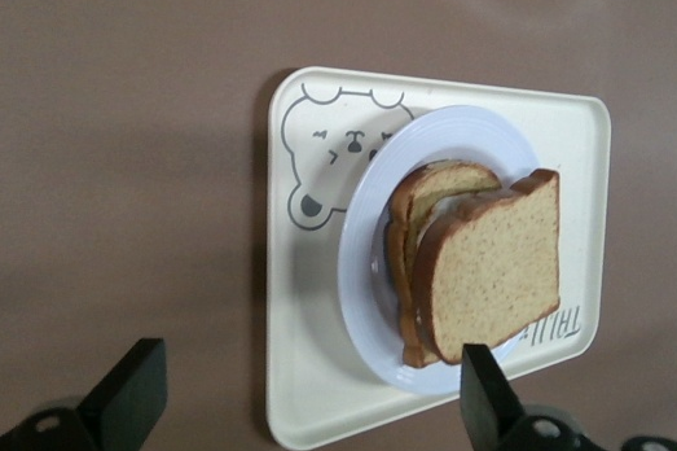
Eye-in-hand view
> camera to the tray at pixel (304, 290) distance pls
(A) 355 mm
(B) 198 mm
A
> Sideways, where's the tray at pixel (304, 290) compared to the fingertips?
Left by 19 mm
> Is the plate at pixel (374, 252) positioned less than 100 mm from the arm's fingertips?
(A) Yes
(B) No
B
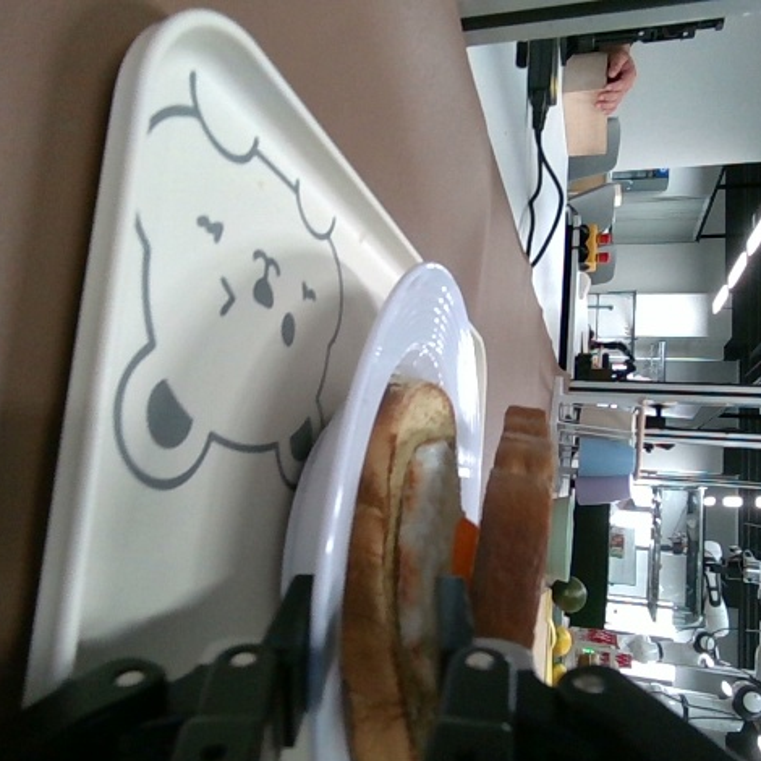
> camera to the pale round plate at pixel (416, 324) distance pls
(A) 38 mm
(B) 213 mm
(C) 67 mm
(D) 120 mm
B
> Sideways, where's the pale round plate at pixel (416, 324) compared to the fingertips?
Right by 11 mm
